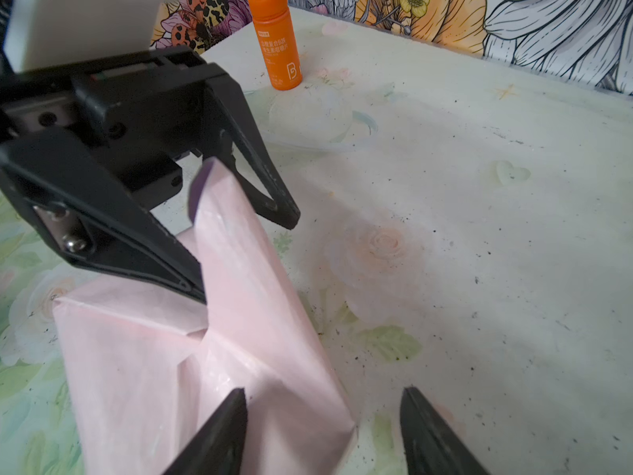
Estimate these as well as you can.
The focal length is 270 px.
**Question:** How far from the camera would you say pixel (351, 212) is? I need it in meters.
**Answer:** 0.295 meters.

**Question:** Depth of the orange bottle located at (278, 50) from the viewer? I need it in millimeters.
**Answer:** I'd say 395 millimeters.

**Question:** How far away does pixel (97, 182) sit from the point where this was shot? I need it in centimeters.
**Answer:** Looks like 9.8 centimeters.

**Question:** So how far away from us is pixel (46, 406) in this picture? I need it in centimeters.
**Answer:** It's 24.4 centimeters away.

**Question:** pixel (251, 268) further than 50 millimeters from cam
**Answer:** yes

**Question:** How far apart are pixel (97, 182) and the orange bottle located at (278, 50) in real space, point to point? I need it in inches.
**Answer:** Around 14.9 inches, point to point.

